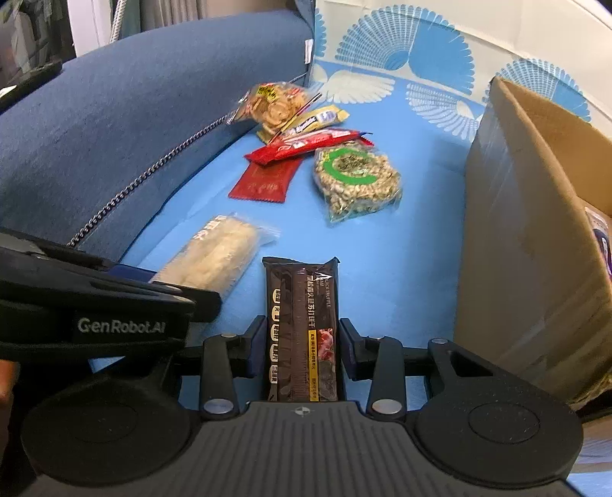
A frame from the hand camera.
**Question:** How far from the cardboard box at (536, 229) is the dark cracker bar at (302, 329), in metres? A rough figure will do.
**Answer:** Around 0.12 m, point to point.

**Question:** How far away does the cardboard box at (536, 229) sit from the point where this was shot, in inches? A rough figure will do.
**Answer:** Roughly 4 in.

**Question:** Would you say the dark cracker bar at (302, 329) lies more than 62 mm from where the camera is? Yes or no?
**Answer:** Yes

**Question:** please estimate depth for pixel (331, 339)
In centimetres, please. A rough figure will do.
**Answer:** 13 cm, roughly.

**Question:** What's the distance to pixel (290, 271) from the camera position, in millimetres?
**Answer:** I'd say 156 mm.

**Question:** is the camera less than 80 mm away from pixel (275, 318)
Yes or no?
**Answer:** No

